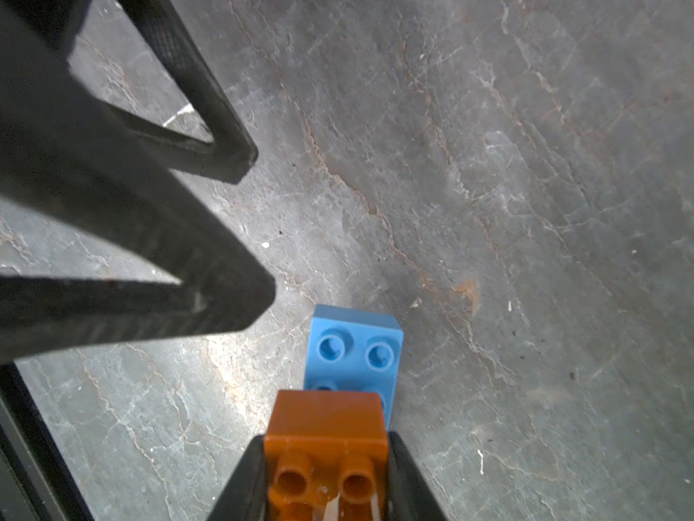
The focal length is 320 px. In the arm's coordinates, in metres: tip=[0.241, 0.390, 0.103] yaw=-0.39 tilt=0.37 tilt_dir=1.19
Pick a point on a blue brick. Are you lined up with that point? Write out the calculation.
Blue brick: at (355, 339)
Where the gripper would land: (325, 450)
Error right in the picture ≈ 0.011 m
Error up in the picture ≈ 0.027 m
Picture right, in the arm's axes = (cos(yaw), sin(yaw)) = (cos(-0.39), sin(-0.39)) = (0.925, -0.380)
Picture up, in the arm's axes = (-sin(yaw), cos(yaw)) = (0.380, 0.925)
Move = error right × picture right + error up × picture up = 0.011 × (0.925, -0.380) + 0.027 × (0.380, 0.925) = (0.020, 0.021) m
Goal = tip + move = (0.241, 0.390) + (0.020, 0.021) = (0.261, 0.411) m
Length of the move = √(0.020² + 0.021²) = 0.029 m
Lined up (within 0.02 m)? 0.029 ≥ 0.02, so no
